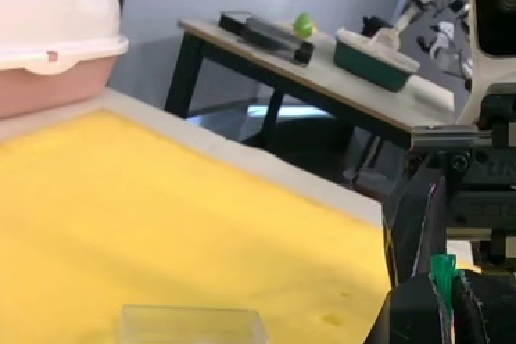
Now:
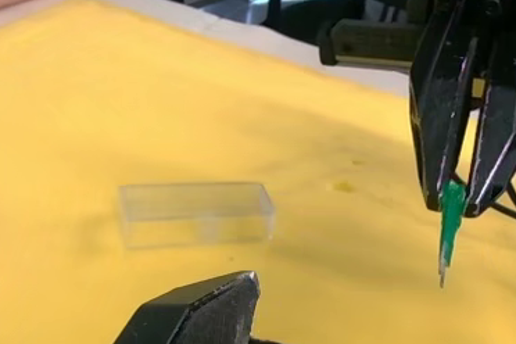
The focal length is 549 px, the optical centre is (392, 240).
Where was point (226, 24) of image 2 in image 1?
[231, 145]
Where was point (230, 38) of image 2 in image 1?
[235, 160]
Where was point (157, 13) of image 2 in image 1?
[169, 131]
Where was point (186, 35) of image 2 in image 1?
[194, 154]
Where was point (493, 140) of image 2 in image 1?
moved
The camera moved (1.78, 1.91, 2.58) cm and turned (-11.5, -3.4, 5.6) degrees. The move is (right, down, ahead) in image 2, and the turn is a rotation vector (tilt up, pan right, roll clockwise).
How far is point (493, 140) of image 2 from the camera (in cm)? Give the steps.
In image 1: it moved, so can't triangulate
Depth by eye ~ 12.7 cm
